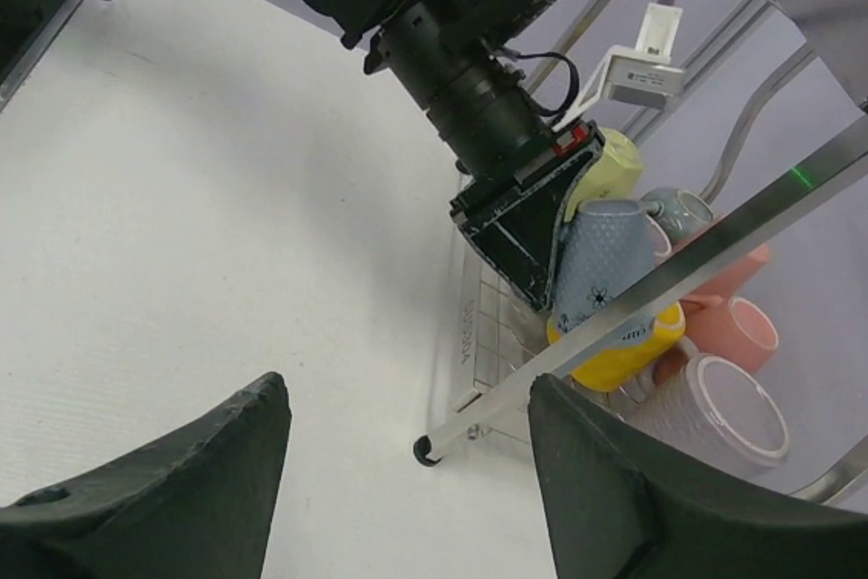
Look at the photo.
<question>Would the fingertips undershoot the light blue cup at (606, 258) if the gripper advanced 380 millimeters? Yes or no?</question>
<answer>No.</answer>
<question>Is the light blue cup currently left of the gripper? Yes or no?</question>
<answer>No.</answer>
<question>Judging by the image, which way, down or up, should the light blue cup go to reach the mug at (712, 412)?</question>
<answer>down</answer>
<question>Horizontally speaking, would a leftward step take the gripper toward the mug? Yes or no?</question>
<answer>No.</answer>
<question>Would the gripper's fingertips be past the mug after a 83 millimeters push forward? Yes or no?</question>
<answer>No.</answer>
